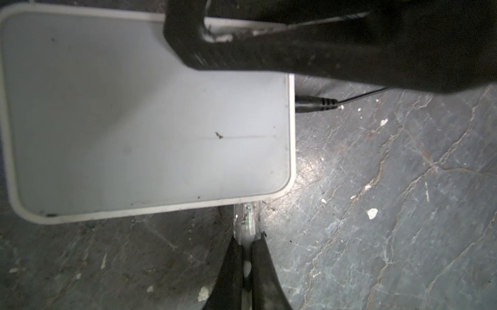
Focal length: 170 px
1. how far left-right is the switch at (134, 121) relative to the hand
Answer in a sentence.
The horizontal offset in the image from the tool tip to the switch at (134, 121) is 4.4 cm to the left.
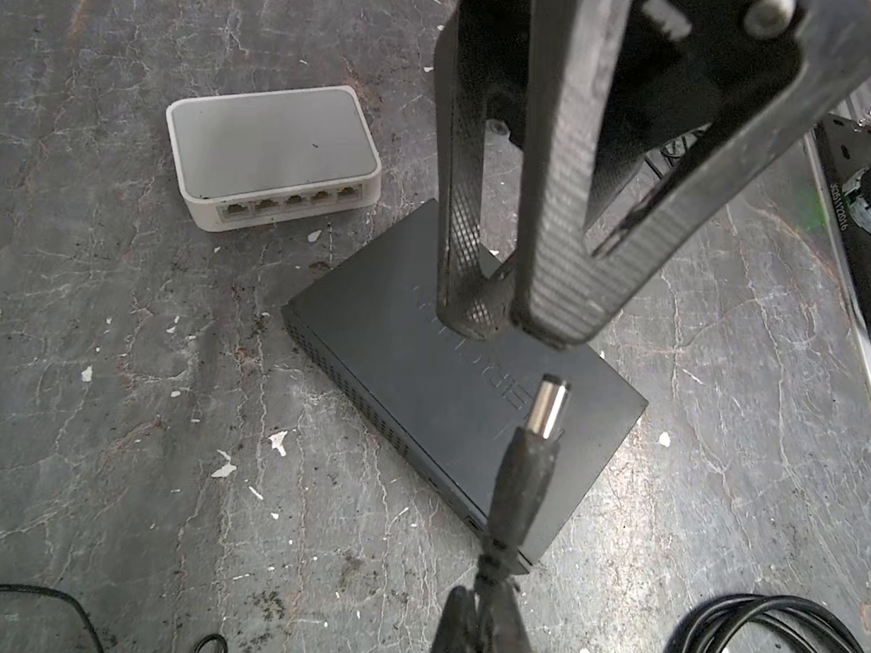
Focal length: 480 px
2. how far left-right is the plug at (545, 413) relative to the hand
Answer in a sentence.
The horizontal offset in the image from the tool tip to the plug at (545, 413) is 1.1 cm to the right.
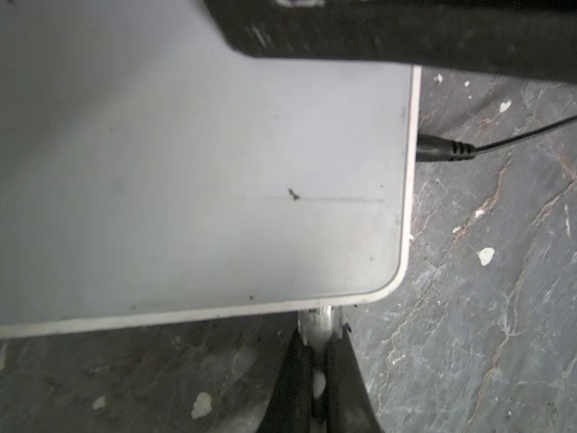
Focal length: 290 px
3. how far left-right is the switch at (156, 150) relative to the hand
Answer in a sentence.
The horizontal offset in the image from the tool tip to the switch at (156, 150) is 3.8 cm to the left.
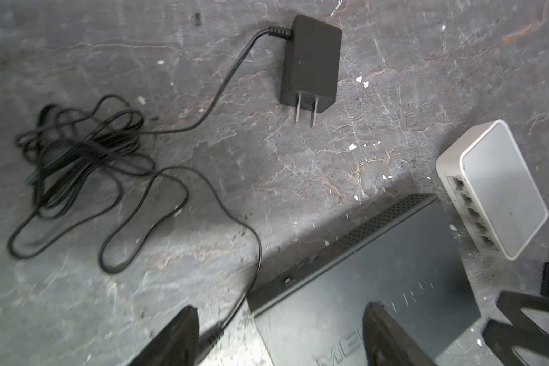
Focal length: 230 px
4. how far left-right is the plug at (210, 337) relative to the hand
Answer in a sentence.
The horizontal offset in the image from the tool tip to the plug at (210, 337) is 4.5 cm to the left.
